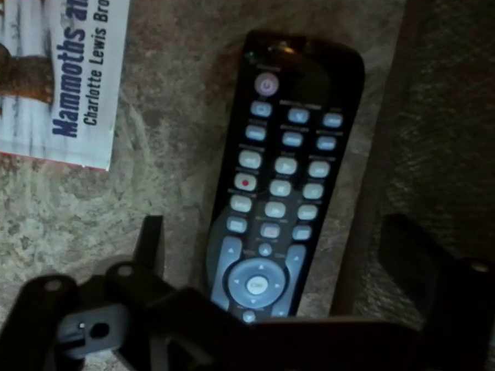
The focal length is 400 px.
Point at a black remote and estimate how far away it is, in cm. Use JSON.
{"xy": [302, 72], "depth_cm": 15.1}
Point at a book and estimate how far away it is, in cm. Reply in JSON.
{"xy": [70, 28], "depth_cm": 16.1}
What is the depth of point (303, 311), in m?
0.223
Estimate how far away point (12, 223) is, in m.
0.194
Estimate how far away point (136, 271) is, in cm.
11.5
